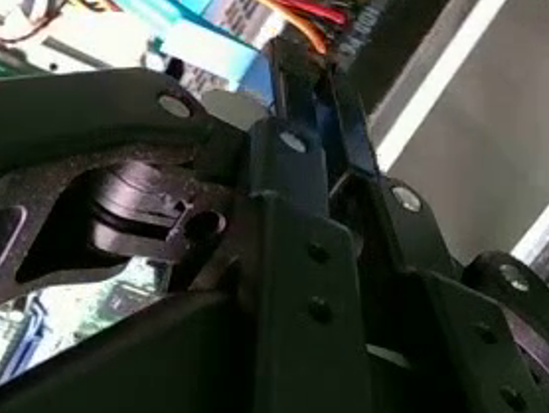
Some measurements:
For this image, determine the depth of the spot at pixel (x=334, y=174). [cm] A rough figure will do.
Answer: About 13 cm.
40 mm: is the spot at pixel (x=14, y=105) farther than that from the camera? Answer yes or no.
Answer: Yes.
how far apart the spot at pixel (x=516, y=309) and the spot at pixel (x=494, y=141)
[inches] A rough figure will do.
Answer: About 6 in.
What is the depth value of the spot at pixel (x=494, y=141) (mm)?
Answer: About 254 mm.
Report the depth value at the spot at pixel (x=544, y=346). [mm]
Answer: About 113 mm.
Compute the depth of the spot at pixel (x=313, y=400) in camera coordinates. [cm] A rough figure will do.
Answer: About 7 cm.
